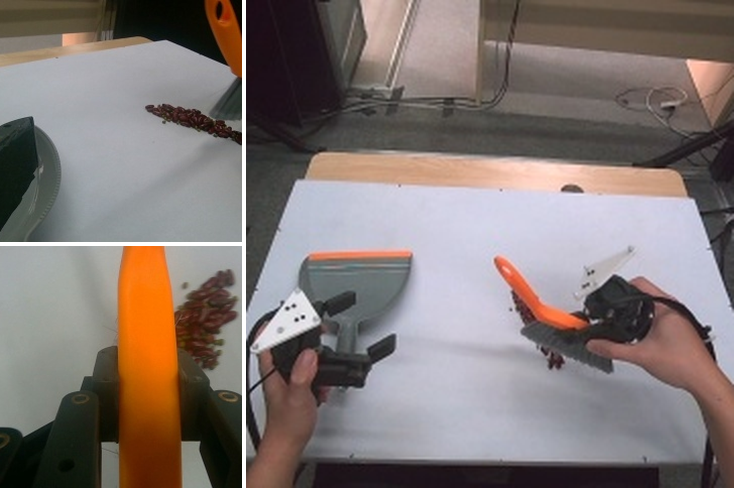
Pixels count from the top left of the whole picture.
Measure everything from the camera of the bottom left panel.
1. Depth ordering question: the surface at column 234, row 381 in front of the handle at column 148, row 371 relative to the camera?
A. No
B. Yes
A.
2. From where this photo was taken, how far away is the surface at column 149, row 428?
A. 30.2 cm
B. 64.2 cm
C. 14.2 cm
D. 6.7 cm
D.
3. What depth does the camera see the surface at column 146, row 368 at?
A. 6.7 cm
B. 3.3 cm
A.
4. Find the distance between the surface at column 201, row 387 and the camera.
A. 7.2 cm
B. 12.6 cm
A.
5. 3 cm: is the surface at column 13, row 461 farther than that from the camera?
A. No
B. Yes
B.
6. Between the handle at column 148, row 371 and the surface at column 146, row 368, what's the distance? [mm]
1 mm
